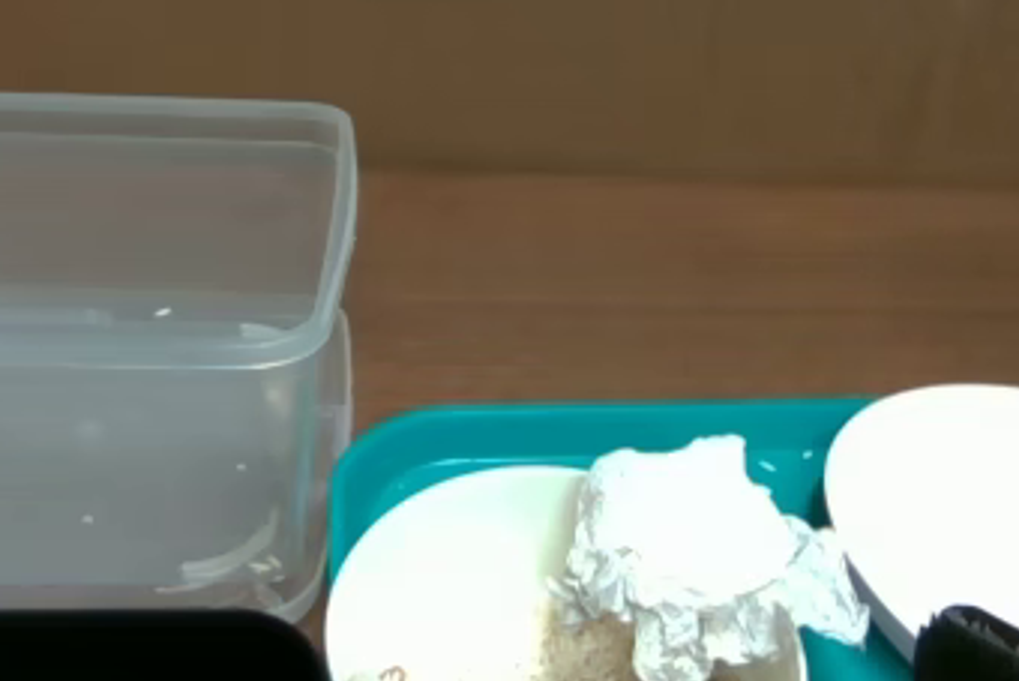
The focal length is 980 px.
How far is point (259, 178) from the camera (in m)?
0.411
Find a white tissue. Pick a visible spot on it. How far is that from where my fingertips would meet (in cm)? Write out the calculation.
Where the fingertips would meet: pixel (448, 644), depth: about 9.5 cm
White tissue: pixel (696, 565), depth: about 25.5 cm
Forward = object depth - fingertip depth = 25.5 - 9.5 = 16.0 cm
Right of the fingertips: about 6.3 cm
Down from the fingertips: about 3.6 cm
Straight-line distance = sqrt(forward^2 + right^2 + down^2) = sqrt(16.0^2 + 6.3^2 + 3.6^2) = 17.6 cm
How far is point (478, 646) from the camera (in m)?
0.274
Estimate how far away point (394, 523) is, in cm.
27.4
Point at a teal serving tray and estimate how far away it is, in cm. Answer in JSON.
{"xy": [430, 445], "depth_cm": 36.7}
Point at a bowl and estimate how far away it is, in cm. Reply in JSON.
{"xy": [442, 601], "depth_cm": 28.9}
